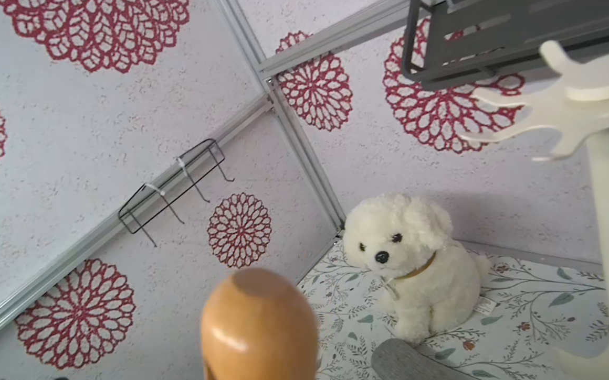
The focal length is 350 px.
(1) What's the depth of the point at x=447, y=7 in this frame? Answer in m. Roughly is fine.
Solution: Maybe 0.47 m.
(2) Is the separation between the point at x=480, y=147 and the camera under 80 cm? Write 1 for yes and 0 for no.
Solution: 1
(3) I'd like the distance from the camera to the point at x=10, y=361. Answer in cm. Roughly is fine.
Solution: It's roughly 55 cm from the lens.
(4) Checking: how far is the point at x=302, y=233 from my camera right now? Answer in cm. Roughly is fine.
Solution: The point at x=302, y=233 sits about 94 cm away.
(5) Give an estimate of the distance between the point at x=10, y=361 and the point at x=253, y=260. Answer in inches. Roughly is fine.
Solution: Somewhere around 21 in.
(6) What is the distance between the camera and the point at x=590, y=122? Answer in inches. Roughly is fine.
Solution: It's roughly 6 in from the lens.
